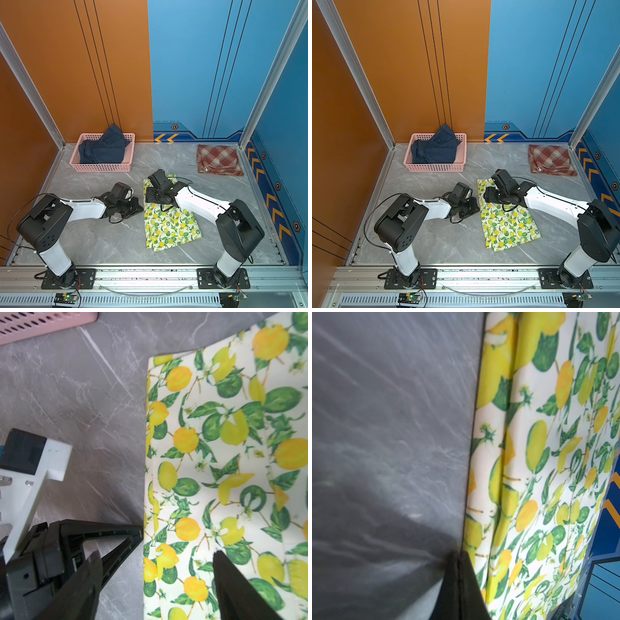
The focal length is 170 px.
Which vertical adjustment, up or down in the camera picture, aims the jaws straight at the pink perforated basket at (x=4, y=328)?
=> up
Give me the side offset to the pink perforated basket at (x=4, y=328), measured from the fingertips. (in m) Just the number. Count right as positive.
=> -0.217
How far does the hand have to reach forward to get level with the pink perforated basket at (x=4, y=328) in m? Just the number.
=> 0.245
